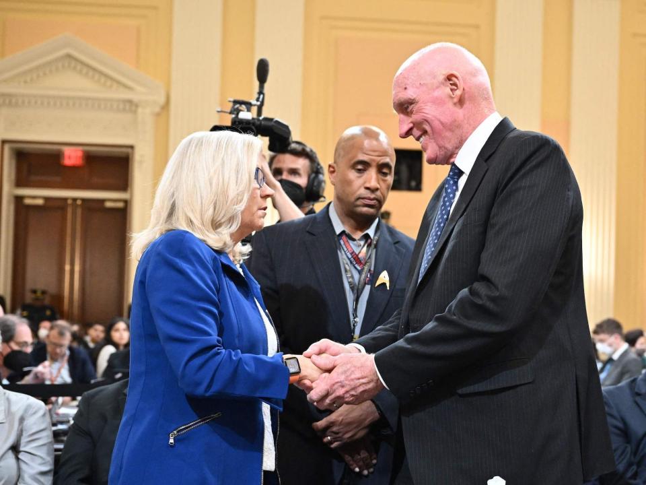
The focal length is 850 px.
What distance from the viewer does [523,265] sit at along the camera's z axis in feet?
6.89

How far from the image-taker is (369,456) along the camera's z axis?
9.73ft

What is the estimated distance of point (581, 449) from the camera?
216cm

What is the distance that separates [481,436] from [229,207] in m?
0.89

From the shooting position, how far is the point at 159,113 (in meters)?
11.5

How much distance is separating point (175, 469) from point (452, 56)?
1.38 metres

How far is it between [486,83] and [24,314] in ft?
32.2

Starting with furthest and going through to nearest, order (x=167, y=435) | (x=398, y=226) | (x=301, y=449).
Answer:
1. (x=398, y=226)
2. (x=301, y=449)
3. (x=167, y=435)

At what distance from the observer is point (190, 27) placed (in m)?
11.4

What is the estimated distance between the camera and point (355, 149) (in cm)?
336

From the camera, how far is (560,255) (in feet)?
7.09

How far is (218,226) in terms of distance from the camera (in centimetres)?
233

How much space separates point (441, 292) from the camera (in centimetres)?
227

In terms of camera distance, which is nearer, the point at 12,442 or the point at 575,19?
the point at 12,442

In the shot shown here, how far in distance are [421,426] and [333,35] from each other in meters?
10.1

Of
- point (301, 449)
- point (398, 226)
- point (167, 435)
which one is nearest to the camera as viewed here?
point (167, 435)

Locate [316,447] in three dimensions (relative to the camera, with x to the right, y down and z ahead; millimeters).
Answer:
(-23, 737, 3061)

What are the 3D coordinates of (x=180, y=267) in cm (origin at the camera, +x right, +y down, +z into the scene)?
(-36, 6, 215)

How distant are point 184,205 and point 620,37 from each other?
1119 cm

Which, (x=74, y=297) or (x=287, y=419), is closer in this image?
(x=287, y=419)

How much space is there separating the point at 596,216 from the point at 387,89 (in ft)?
11.2

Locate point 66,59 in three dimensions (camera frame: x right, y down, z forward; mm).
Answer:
(-3424, -2443, 11375)

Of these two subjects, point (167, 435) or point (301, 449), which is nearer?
point (167, 435)
